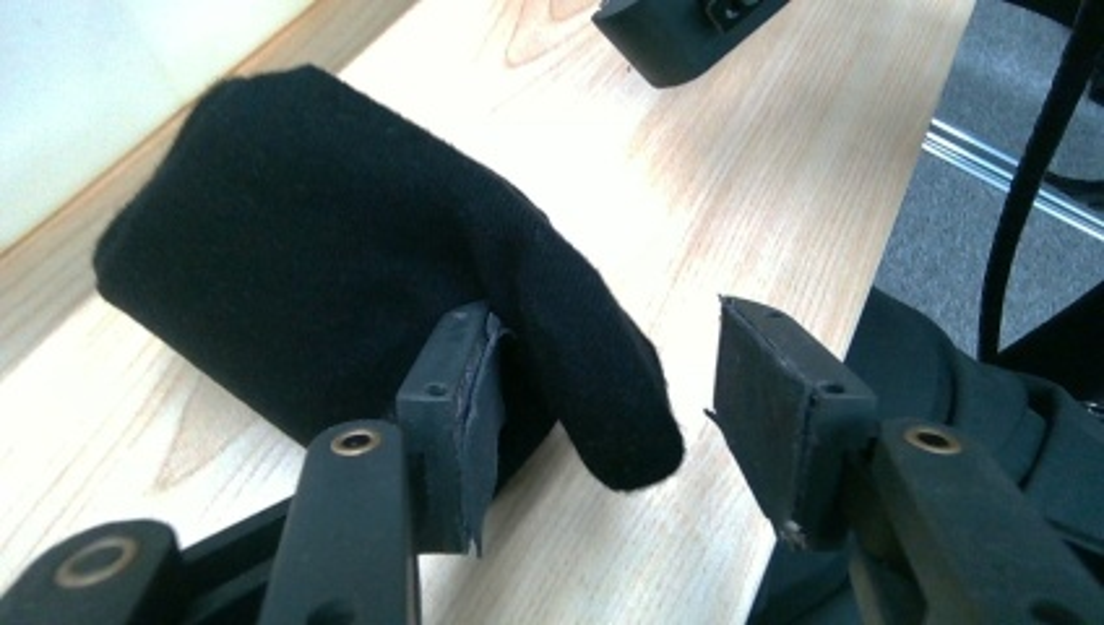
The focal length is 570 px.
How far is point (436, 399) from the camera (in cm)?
7.1
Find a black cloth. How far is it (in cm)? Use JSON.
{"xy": [316, 227], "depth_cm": 11.2}
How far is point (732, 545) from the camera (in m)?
0.136
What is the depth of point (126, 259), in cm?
9.9
